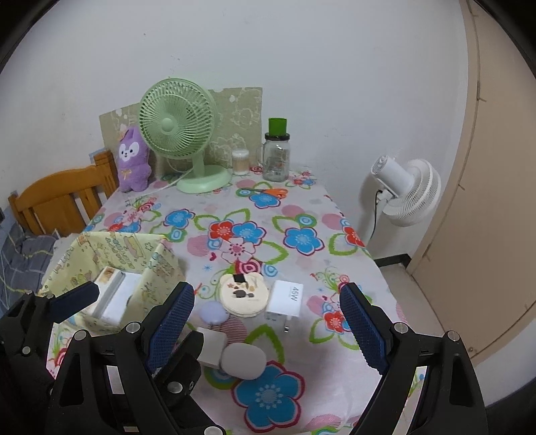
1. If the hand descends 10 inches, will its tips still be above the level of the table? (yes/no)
No.
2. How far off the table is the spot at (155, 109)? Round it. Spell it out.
Ten inches.
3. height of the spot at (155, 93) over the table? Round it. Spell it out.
Twelve inches.
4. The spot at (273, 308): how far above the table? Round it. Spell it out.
One inch.
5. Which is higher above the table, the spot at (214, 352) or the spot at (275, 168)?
The spot at (275, 168).
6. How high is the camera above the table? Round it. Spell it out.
Ten inches.
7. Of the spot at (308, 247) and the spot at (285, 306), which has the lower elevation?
The spot at (308, 247).
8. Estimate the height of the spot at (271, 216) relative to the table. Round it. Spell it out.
Zero inches.
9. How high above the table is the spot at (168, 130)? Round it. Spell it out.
Eight inches.
